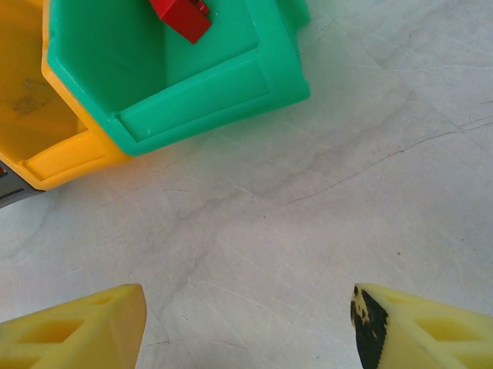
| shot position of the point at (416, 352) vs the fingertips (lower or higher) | Lower. |
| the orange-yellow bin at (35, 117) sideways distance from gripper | Left by 7.0 inches. |
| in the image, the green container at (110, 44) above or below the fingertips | Above. |
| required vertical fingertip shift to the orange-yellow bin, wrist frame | Up by 0.5 inches. |
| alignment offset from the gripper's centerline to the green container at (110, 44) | Left by 3.2 inches, up by 2.7 inches. |
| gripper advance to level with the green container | 5.2 inches. |
